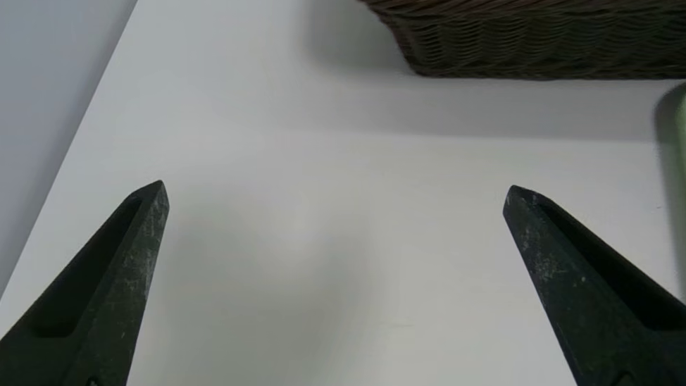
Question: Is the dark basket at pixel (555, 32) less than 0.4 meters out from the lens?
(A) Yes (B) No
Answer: (A) Yes

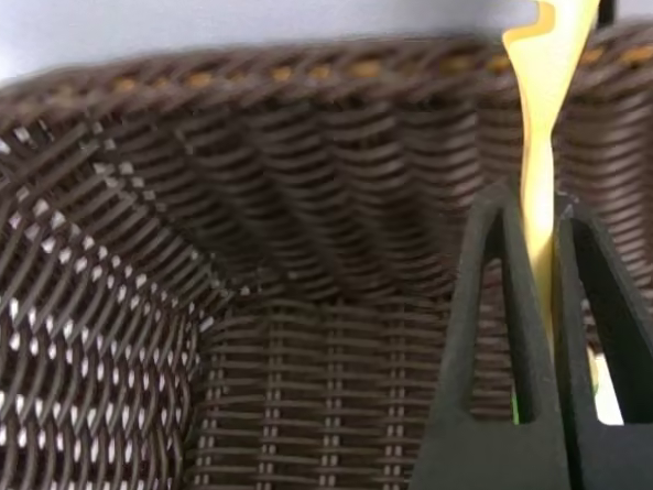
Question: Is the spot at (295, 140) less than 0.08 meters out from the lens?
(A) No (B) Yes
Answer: (A) No

